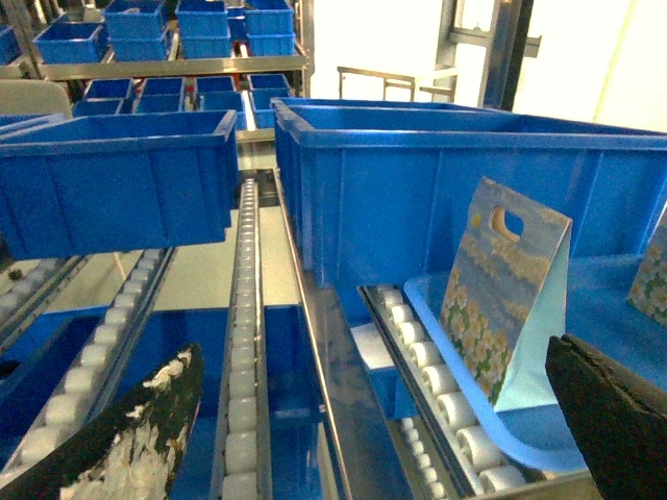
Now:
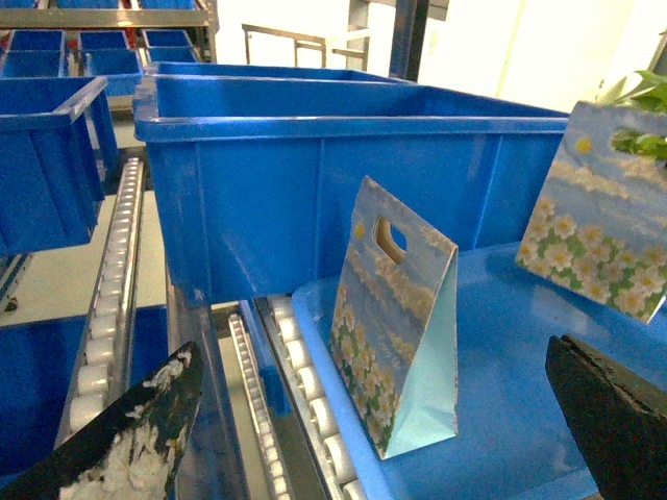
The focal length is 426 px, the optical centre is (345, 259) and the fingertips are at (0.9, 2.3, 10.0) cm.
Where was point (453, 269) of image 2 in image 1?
[567, 239]
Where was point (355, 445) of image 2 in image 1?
[473, 394]
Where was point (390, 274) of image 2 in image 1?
[506, 252]
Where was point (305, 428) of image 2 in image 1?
[419, 388]
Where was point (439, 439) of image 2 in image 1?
[543, 403]
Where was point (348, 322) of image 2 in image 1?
[460, 301]
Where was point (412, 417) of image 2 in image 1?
[519, 379]
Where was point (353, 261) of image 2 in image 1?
[468, 248]
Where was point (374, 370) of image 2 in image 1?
[486, 336]
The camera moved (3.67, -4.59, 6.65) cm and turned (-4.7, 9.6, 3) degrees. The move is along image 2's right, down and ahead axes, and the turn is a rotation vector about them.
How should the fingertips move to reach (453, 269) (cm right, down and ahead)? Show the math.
Match in image 1: (567, 239)
Lens distortion: small
Corrected for the turn = (567, 239) rotated by (4.7, -9.6, -3) degrees = (482, 197)
Parallax in y = 197 - 269 = -72 px
Pixels from centre = 197 - 259 = -62 px
Depth = (focal length * move down - pixels from centre * move ahead) / parallax = (426 * (-4.59) - (-62) * 6.65) / (-72) = (-1955.34 - (-412.3)) / (-72) = -1543.04 / (-72) = 21.4 cm
Right of the camera = (x - centre x) * depth / focal length = (453 - 345) * 21.4 / 426 = 5.4 cm
Down from the camera = (y - centre y) * depth / focal length = (269 - 259) * 21.4 / 426 = 0.5 cm
Offset = (right, down, depth) - fingertips = (5.4, 0.5, 21.4) - (0.9, 2.3, 10.0) = (4.5, -1.8, 11.4) cm
Would the fingertips close on that exact spot? no
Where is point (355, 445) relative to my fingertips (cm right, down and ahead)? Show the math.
Match in image 1: (473, 394)
Lens distortion: small
Corrected for the turn = (473, 394) rotated by (4.7, -9.6, -3) degrees = (402, 348)
Parallax in y = 348 - 445 = -97 px
Pixels from centre = 348 - 259 = 89 px
Depth = (focal length * move down - pixels from centre * move ahead) / parallax = (426 * (-4.59) - 89 * 6.65) / (-97) = (-1955.34 - 591.85) / (-97) = -2547.19 / (-97) = 26.3 cm
Right of the camera = (x - centre x) * depth / focal length = (355 - 345) * 26.3 / 426 = 0.6 cm
Down from the camera = (y - centre y) * depth / focal length = (445 - 259) * 26.3 / 426 = 11.5 cm
Offset = (right, down, depth) - fingertips = (0.6, 11.5, 26.3) - (0.9, 2.3, 10.0) = (-0.3, 9.2, 16.3) cm
Would the fingertips close on that exact spot? no
